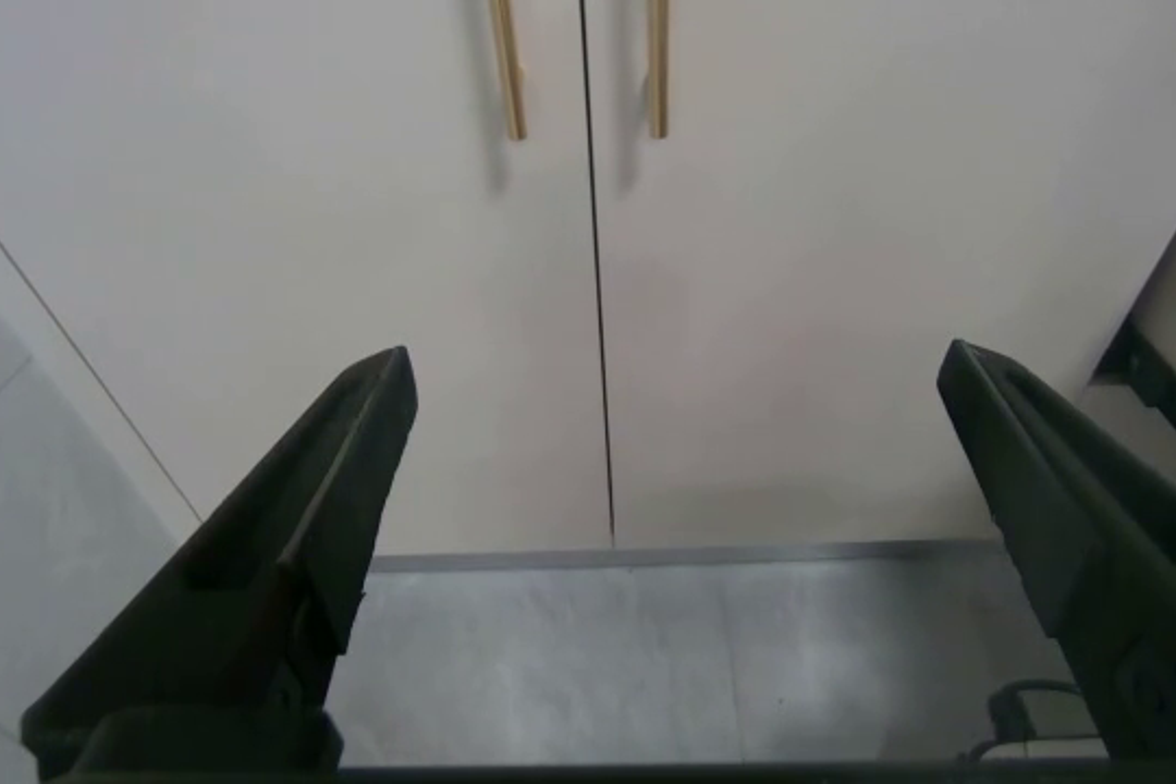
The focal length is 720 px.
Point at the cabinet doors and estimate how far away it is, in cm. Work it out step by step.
Location: (586, 260)
Opposite edges: (31, 278), (595, 278)
Size in pixels = 595 - 31 = 564 px
Actual size: about 35.9 cm
Distance = focal length * actual size / size in pixels = 720 * 35.9 / 564 = 45.8 cm
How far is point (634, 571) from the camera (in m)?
0.760
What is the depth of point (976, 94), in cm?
38.3
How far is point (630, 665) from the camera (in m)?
0.700
